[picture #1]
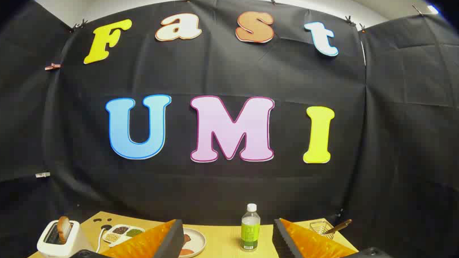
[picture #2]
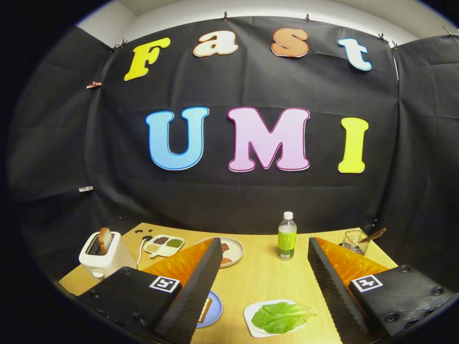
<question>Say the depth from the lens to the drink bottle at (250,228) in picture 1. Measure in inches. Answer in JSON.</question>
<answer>{"estimate_in": 19.9}</answer>
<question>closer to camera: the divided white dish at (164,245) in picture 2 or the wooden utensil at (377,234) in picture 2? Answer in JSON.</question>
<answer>{"estimate": "wooden utensil"}</answer>
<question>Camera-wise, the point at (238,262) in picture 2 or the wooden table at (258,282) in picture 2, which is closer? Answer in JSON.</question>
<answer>{"estimate": "wooden table at (258,282) in picture 2"}</answer>
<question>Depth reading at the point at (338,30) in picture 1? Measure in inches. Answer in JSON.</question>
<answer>{"estimate_in": 34.3}</answer>
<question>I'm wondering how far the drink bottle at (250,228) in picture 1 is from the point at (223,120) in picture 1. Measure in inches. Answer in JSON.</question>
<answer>{"estimate_in": 20.0}</answer>
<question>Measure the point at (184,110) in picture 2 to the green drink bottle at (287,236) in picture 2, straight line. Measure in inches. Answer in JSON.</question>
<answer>{"estimate_in": 29.6}</answer>
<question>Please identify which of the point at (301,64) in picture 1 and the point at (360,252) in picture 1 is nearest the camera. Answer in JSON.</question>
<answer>{"estimate": "point at (360,252) in picture 1"}</answer>
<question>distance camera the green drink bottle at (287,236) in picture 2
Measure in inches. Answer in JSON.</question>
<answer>{"estimate_in": 20.8}</answer>
